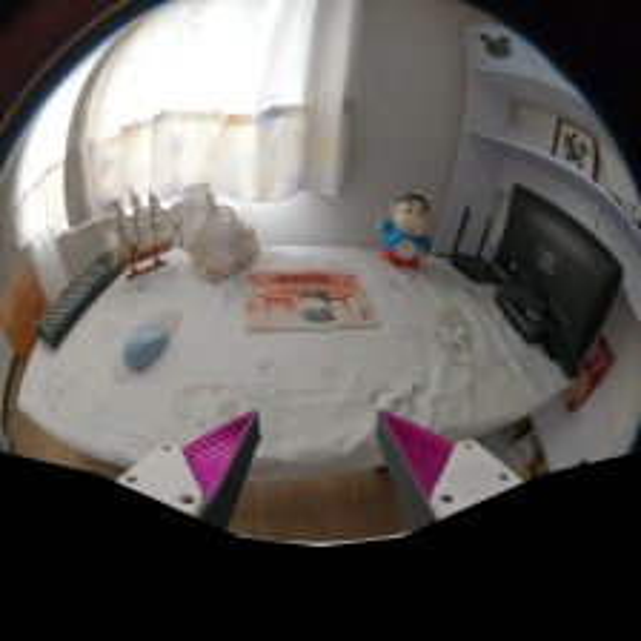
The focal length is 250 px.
How far back from the lens is the model sailing ship? I need it in cm.
About 50 cm from the camera.
How far does the camera sit from the spot at pixel (390, 316)? I need it in cm.
Maybe 52 cm.
Give a pixel on the tabletop, and its distance along the optical axis in cm.
(316, 379), 38 cm
Need depth of the spot at pixel (264, 281) from the camera. I need it in cm.
Estimated at 55 cm.
